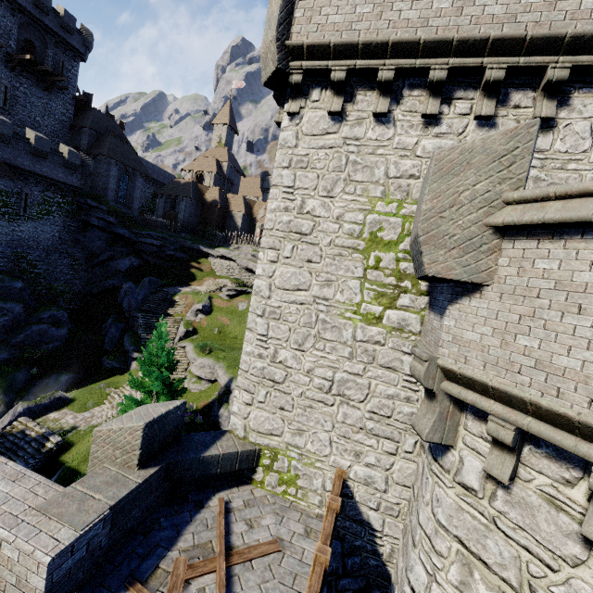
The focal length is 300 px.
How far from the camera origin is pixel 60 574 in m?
4.24

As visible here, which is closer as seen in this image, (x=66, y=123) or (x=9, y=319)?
(x=9, y=319)

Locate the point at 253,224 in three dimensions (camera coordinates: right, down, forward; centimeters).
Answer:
(-760, -1266, 5228)

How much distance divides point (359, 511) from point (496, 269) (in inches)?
238

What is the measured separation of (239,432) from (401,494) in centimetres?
400

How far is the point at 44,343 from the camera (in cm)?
2698

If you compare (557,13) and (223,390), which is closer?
(557,13)

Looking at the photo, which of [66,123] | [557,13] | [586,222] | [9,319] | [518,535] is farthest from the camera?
[66,123]

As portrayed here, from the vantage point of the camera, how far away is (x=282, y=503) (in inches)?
279

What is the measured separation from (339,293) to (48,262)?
36183mm

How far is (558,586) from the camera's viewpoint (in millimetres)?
3518

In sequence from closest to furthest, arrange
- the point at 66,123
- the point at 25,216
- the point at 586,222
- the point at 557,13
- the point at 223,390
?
the point at 586,222 → the point at 557,13 → the point at 223,390 → the point at 25,216 → the point at 66,123

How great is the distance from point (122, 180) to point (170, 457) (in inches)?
1622

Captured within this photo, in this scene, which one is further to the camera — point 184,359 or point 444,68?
point 184,359

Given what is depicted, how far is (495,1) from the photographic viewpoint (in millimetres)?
5480

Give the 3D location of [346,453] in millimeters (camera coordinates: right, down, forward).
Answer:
(1138, 3606, 6809)

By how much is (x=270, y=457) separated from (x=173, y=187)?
4859 centimetres

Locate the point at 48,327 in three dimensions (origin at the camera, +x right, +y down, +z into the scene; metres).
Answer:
(-22.92, 2.87, 27.42)

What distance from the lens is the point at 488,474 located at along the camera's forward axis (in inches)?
169

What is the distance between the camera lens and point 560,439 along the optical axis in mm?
3371

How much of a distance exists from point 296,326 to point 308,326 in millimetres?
296

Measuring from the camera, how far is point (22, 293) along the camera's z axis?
2766 cm

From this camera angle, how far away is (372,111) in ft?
20.8
